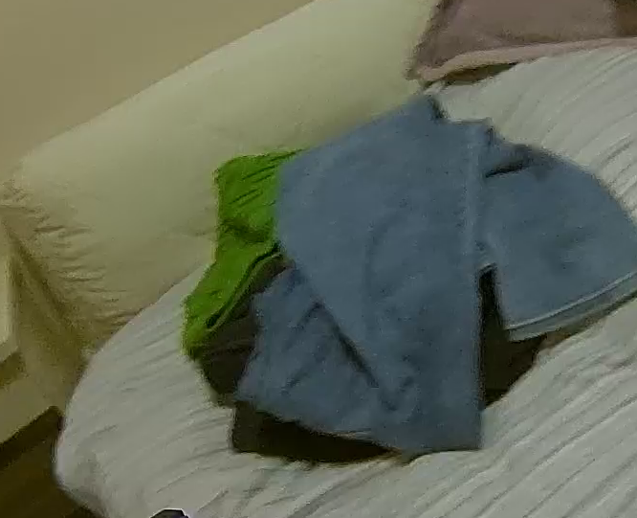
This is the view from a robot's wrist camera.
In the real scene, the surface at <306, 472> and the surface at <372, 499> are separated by 7.0 cm, point to point.
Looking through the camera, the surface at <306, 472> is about 61.9 cm away.
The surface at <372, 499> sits 57.9 cm from the camera.
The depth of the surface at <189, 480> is 64.6 cm.
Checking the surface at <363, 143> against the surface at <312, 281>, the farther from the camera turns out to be the surface at <363, 143>.
